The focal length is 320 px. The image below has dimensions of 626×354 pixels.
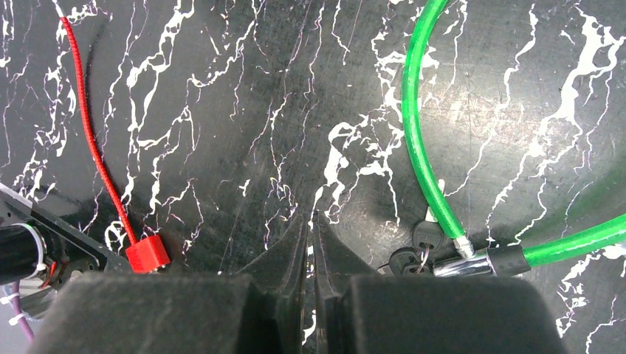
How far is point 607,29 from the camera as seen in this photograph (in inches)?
7.65

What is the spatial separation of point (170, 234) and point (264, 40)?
8.08 inches

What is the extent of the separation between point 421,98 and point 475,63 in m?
0.041

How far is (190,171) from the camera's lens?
0.301m

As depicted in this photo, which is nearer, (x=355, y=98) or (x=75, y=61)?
(x=355, y=98)

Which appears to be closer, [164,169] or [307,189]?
[307,189]

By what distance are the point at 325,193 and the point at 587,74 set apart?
0.191 meters

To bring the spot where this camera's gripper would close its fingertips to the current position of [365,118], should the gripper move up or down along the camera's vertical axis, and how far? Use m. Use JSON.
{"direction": "up", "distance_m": 0.067}

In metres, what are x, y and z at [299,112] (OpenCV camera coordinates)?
(-0.012, -0.055, 0.262)

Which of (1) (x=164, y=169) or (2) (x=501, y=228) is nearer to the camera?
(2) (x=501, y=228)

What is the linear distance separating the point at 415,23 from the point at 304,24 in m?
0.084

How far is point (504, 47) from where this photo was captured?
0.212 meters

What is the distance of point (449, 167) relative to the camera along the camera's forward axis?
23.0 centimetres

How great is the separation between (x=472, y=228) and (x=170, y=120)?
0.277 m

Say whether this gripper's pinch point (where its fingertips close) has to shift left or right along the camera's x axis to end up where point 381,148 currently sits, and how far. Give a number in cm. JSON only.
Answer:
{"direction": "right", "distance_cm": 5.4}

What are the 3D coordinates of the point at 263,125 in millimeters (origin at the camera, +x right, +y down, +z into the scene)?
(-43, -47, 273)

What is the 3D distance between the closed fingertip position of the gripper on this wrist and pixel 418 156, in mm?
113

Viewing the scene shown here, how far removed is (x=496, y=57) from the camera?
0.214 metres

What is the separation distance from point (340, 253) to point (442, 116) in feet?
0.561

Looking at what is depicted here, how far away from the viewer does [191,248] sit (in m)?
0.311

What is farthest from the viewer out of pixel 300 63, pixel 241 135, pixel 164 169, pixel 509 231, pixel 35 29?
pixel 35 29

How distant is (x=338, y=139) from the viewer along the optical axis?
0.254 meters

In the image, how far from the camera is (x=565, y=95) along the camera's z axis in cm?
20.4

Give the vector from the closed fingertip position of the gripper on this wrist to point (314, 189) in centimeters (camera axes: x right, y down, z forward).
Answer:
(0.3, -1.1, 11.5)

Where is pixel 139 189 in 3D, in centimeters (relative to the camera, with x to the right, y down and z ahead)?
(-17.7, 0.9, 32.4)

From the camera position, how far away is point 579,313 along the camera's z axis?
21.5cm

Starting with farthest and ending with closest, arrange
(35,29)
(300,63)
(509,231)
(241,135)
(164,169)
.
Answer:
(35,29), (164,169), (241,135), (300,63), (509,231)
